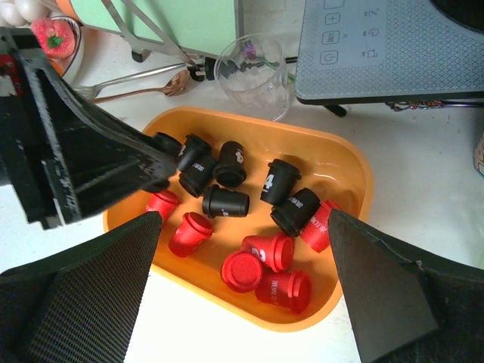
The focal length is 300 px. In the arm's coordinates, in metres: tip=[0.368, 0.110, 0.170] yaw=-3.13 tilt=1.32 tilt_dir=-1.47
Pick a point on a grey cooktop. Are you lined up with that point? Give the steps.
Grey cooktop: pixel (372, 51)
Where the gripper would land if it went straight down: (292, 264)
Offset right in the image ≈ 0.100 m
Offset up in the image ≈ 0.188 m
Image right, in the arm's axes = (cos(yaw), sin(yaw)) = (cos(-3.13), sin(-3.13)) = (-1.000, -0.012)
Image up, in the arm's axes = (-sin(yaw), cos(yaw)) = (0.012, -1.000)
Move = offset right · image right + offset up · image up = 0.100 · (-1.000, -0.012) + 0.188 · (0.012, -1.000) = (-0.098, -0.189) m
New position = tip + move = (0.368, 0.110) + (-0.098, -0.189) = (0.270, -0.079) m
Distance to move = √((-0.098)² + (-0.189)²) = 0.213 m
Lined up (within 0.02 m)? 0.213 ≥ 0.02, so no
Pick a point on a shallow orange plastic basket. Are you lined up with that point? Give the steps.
Shallow orange plastic basket: pixel (335, 169)
Where the gripper would land if it went straight down: (292, 264)
Offset right in the image ≈ 0.049 m
Offset up in the image ≈ 0.085 m
Image right, in the arm's axes = (cos(yaw), sin(yaw)) = (cos(-3.13), sin(-3.13)) = (-1.000, -0.012)
Image up, in the arm's axes = (-sin(yaw), cos(yaw)) = (0.012, -1.000)
Move = offset right · image right + offset up · image up = 0.049 · (-1.000, -0.012) + 0.085 · (0.012, -1.000) = (-0.048, -0.086) m
New position = tip + move = (0.368, 0.110) + (-0.048, -0.086) = (0.320, 0.024) m
Distance to move = √((-0.048)² + (-0.086)²) = 0.098 m
Lined up (within 0.02 m)? 0.098 ≥ 0.02, so no
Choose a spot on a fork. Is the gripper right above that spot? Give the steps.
Fork: pixel (94, 91)
Where the gripper would land if it went straight down: (292, 264)
Offset right in the image ≈ -0.303 m
Offset up in the image ≈ 0.293 m
Image right, in the arm's axes = (cos(yaw), sin(yaw)) = (cos(-3.13), sin(-3.13)) = (-1.000, -0.012)
Image up, in the arm's axes = (-sin(yaw), cos(yaw)) = (0.012, -1.000)
Move = offset right · image right + offset up · image up = -0.303 · (-1.000, -0.012) + 0.293 · (0.012, -1.000) = (0.307, -0.289) m
New position = tip + move = (0.368, 0.110) + (0.307, -0.289) = (0.675, -0.179) m
Distance to move = √(0.307² + (-0.289)²) = 0.422 m
Lined up (within 0.02 m)? 0.422 ≥ 0.02, so no
